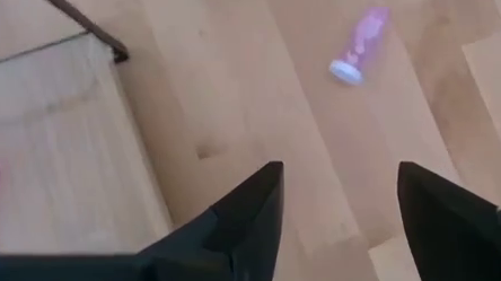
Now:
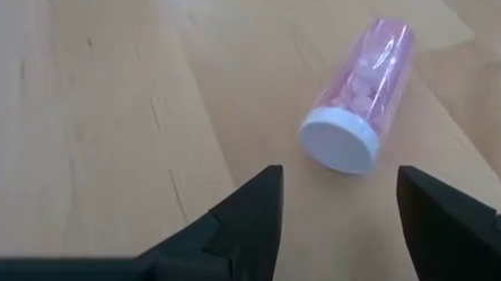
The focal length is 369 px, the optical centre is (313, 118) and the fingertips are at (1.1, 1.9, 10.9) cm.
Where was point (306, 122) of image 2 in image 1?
[332, 65]
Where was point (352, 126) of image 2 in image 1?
[351, 72]
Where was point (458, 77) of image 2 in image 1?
[417, 26]
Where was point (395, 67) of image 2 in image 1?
[378, 35]
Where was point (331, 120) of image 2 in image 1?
[342, 69]
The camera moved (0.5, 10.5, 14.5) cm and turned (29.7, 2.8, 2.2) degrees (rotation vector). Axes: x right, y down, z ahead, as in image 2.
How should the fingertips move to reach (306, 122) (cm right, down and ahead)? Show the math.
Match in image 1: (332, 65)
Lens distortion: small
Corrected for the turn = (332, 65) rotated by (-29.7, -2.8, -2.2) degrees = (316, 263)
Shift in y = 263 - 122 = 141 px
Pixels from centre = 263 - 118 = 145 px
Depth = (focal length * move down - pixels from centre * move ahead) / shift = (369 * 10.5 - 145 * 14.5) / 141 = (3874.5 - 2102.5) / 141 = 1772 / 141 = 12.6 cm
Right of the camera = (x - centre x) * depth / focal length = (306 - 313) * 12.6 / 369 = -0.2 cm
Down from the camera = (y - centre y) * depth / focal length = (122 - 118) * 12.6 / 369 = 0.1 cm
Offset = (right, down, depth) - fingertips = (-0.2, 0.1, 12.6) - (1.1, 1.9, 10.9) = (-1.3, -1.8, 1.7) cm
Would the fingertips close on that exact spot? no
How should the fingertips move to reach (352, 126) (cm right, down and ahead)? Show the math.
Match in image 1: (351, 72)
Lens distortion: small
Corrected for the turn = (351, 72) rotated by (-29.7, -2.8, -2.2) degrees = (337, 270)
Shift in y = 270 - 126 = 144 px
Pixels from centre = 270 - 118 = 152 px
Depth = (focal length * move down - pixels from centre * move ahead) / shift = (369 * 10.5 - 152 * 14.5) / 144 = (3874.5 - 2204) / 144 = 1670.5 / 144 = 11.6 cm
Right of the camera = (x - centre x) * depth / focal length = (352 - 313) * 11.6 / 369 = 1.2 cm
Down from the camera = (y - centre y) * depth / focal length = (126 - 118) * 11.6 / 369 = 0.3 cm
Offset = (right, down, depth) - fingertips = (1.2, 0.3, 11.6) - (1.1, 1.9, 10.9) = (0.1, -1.6, 0.7) cm
Would the fingertips close on that exact spot? maybe
